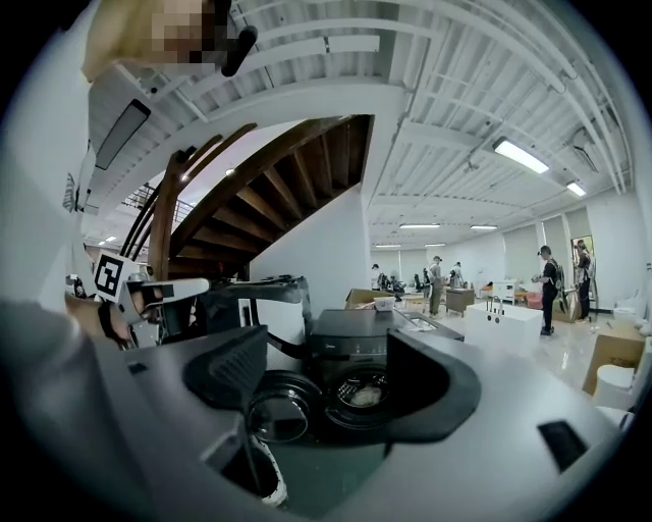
**The spot at pixel (268, 242) — depth? Reply in plain English.**
The camera depth at the spot at pixel (268, 242) is 2.13 meters.

**For this image, is the black machine @ (367, 342) less than 0.92 meters away from the camera? (yes/no)**
Yes

**Camera-to-spot at pixel (300, 370) range? Reply in plain English.**
Looking through the camera, the spot at pixel (300, 370) is about 0.85 meters away.

**Is the spot at pixel (301, 243) less than 4.1 meters away from where the picture was taken? (yes/no)**
Yes

**Between the spot at pixel (436, 181) and the black machine @ (367, 342), what's the distance? Reply in plain English.**
Going straight from the spot at pixel (436, 181) to the black machine @ (367, 342) covers 2.86 meters.

